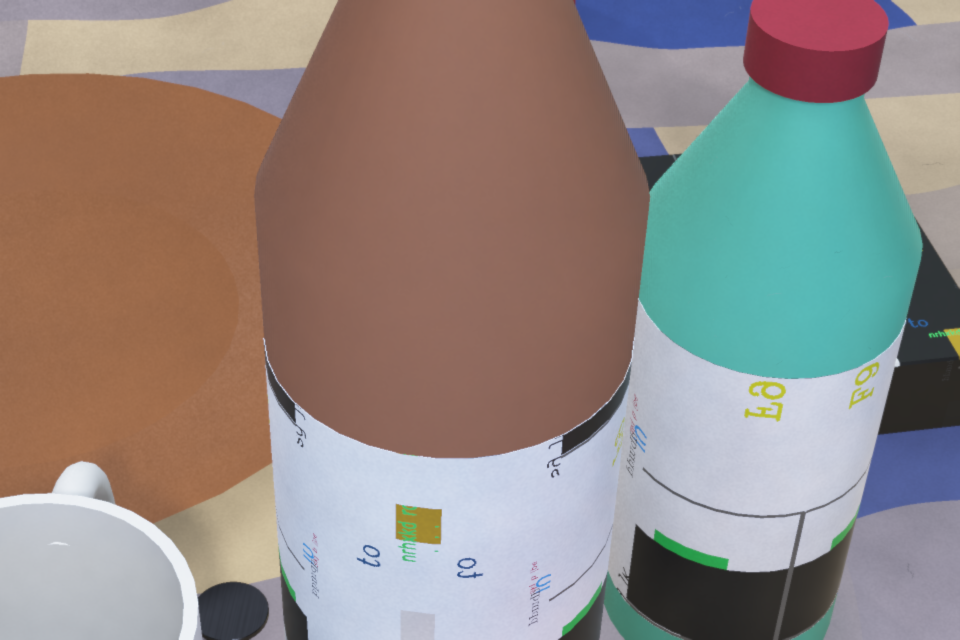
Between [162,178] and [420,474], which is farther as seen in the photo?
[162,178]

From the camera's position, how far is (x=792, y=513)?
1.398 feet

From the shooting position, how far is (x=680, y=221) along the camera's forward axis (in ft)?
1.293

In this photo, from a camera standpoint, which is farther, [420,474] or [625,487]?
[625,487]

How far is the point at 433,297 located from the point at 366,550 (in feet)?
0.228

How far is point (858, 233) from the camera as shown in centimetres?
38.2

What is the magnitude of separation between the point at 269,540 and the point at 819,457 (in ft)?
0.570

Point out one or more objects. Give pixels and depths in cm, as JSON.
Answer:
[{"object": "coin", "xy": [232, 611], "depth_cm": 48.1}]

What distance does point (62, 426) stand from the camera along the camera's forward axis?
1.749 feet

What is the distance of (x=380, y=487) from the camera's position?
329mm

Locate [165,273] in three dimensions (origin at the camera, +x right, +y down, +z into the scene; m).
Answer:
(-0.110, -0.016, 0.593)

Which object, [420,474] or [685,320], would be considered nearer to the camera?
[420,474]

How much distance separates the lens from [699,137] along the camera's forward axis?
0.401 metres

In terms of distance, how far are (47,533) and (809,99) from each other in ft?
0.658

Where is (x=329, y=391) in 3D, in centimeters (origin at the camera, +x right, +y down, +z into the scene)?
(-2.8, 1.3, 32.0)

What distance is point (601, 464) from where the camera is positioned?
1.134ft

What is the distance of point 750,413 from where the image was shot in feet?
1.324

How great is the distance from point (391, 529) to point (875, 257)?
5.15 inches
